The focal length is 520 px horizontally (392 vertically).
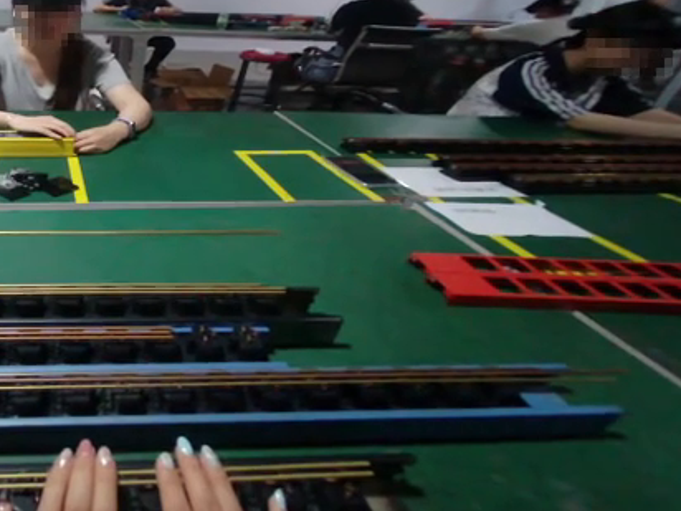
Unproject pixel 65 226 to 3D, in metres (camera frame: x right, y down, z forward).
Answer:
(-0.395, -0.037, 0.745)

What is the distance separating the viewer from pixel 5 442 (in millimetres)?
397

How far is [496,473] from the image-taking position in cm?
61.6

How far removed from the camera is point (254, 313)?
2.049ft

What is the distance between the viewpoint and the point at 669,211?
54.03 inches

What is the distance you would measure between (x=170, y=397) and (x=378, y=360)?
0.887 ft

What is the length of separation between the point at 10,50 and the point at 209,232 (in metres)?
0.94

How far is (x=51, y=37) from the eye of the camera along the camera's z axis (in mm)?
1046

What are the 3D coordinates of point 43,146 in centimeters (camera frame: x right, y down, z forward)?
(-53.7, -25.9, 88.6)

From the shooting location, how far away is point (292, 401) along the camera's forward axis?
1.785 feet

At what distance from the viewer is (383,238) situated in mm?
965

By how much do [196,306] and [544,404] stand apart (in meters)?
0.33

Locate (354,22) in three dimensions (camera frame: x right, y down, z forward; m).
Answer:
(0.199, -2.071, 3.609)

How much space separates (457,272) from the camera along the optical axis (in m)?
0.89

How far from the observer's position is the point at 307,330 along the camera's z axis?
0.66 metres
